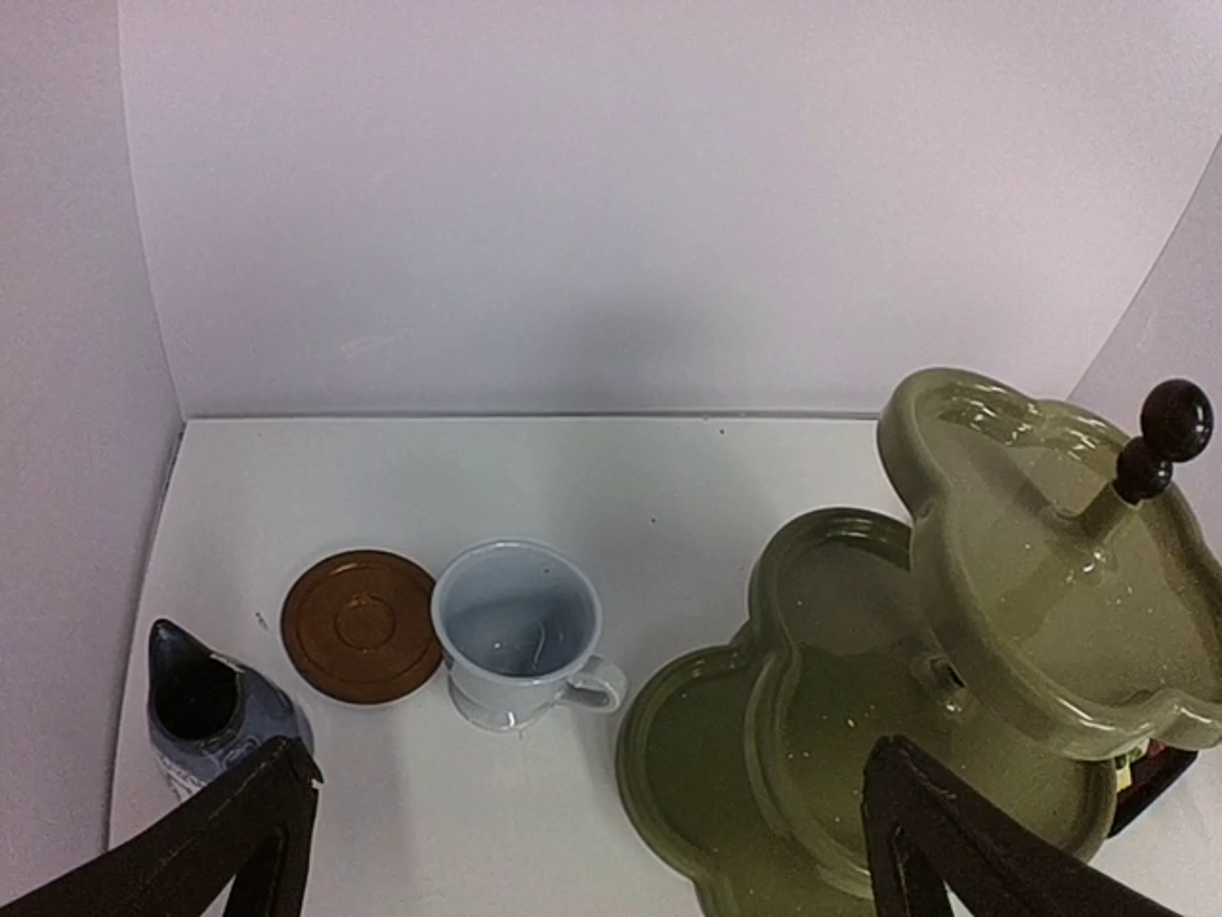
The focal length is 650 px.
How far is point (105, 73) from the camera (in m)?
0.280
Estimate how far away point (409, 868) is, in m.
0.290
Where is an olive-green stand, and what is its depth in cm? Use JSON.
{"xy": [995, 631], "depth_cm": 15.5}
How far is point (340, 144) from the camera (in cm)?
38.5
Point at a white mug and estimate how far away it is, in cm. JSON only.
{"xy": [516, 631], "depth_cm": 37.4}
